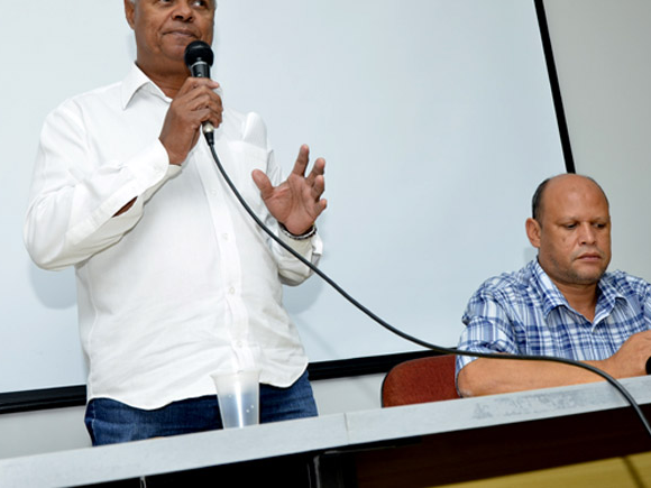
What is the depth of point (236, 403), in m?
1.073
